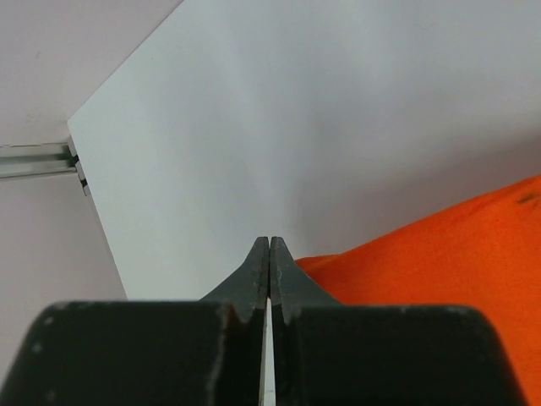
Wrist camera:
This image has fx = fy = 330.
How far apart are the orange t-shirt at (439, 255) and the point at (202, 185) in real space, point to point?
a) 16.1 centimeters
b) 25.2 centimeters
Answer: a
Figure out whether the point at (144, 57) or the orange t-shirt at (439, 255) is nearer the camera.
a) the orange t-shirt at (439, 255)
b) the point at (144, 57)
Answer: a
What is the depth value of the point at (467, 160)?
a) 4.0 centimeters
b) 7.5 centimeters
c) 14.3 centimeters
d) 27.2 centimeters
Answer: c
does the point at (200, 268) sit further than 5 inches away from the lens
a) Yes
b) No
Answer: a
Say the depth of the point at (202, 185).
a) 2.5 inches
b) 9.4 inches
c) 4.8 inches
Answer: b
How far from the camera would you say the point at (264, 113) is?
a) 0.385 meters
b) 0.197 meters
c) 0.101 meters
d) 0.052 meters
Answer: b
